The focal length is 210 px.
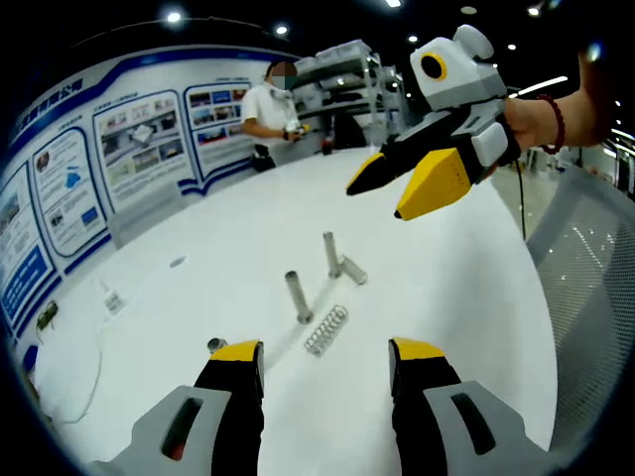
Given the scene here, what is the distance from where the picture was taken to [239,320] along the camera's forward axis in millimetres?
213

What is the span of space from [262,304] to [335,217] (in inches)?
9.32

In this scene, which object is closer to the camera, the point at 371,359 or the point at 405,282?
the point at 371,359

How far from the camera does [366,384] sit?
133 mm

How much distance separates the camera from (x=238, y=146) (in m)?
2.20

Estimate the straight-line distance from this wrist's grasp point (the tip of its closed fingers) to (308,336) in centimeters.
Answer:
7.7

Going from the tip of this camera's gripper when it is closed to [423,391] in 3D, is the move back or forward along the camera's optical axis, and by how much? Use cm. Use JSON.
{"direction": "back", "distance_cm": 5.8}

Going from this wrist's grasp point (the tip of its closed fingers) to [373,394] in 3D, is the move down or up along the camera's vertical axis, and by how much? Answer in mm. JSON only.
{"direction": "down", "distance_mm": 54}

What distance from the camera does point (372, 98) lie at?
1.69 metres

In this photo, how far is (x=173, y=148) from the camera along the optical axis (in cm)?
154.2

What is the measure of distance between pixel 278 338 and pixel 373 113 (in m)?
2.23

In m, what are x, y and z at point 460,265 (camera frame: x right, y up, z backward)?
(0.174, -0.028, -0.223)

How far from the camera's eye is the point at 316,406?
0.12m

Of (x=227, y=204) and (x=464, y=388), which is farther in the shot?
(x=227, y=204)

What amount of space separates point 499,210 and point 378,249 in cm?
30.4

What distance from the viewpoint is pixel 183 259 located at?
374mm

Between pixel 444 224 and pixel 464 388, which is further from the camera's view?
pixel 444 224

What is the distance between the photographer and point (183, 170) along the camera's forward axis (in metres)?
1.70

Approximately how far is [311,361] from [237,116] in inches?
106.67

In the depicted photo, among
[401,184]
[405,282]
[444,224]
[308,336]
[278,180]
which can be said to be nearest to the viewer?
[308,336]

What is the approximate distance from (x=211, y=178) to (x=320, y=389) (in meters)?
2.39

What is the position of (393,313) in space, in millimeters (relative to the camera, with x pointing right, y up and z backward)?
(69, -69, -189)

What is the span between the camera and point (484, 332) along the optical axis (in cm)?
13.8

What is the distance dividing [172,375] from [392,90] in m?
3.79

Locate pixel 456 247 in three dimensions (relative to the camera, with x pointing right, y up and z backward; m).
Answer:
(0.191, -0.006, -0.256)

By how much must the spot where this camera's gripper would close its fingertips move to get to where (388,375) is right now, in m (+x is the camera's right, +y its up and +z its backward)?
(0.048, -0.044, -0.020)

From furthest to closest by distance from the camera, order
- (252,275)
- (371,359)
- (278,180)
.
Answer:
(278,180) > (252,275) > (371,359)
